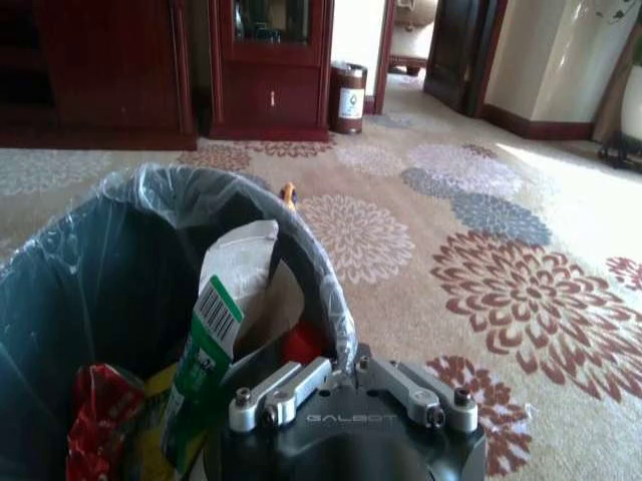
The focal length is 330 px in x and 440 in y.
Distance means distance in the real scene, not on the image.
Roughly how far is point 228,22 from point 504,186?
4.488 ft

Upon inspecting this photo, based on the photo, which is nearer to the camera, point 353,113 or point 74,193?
point 74,193

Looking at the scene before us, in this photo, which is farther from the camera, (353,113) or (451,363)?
(353,113)

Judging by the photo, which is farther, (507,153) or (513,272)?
(507,153)

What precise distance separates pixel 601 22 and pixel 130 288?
9.494 ft

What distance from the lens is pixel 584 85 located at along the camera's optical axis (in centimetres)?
228.1

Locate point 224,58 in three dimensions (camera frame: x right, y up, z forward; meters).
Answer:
(-0.454, 0.635, 1.472)

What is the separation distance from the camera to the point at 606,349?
788 mm

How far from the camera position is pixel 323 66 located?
160.8cm

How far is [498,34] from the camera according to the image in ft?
7.90

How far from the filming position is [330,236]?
3.384ft

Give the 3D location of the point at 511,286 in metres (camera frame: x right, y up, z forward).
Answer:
(0.538, -0.086, 0.943)

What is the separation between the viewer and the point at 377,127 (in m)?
2.05

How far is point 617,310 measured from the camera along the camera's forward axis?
0.91 m

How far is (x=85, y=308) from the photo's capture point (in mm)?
229

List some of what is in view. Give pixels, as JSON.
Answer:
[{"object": "red wrapper", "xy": [95, 415]}, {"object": "green-white packet", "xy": [216, 332]}]

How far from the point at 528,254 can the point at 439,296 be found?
0.43m

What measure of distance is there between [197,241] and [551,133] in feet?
9.14
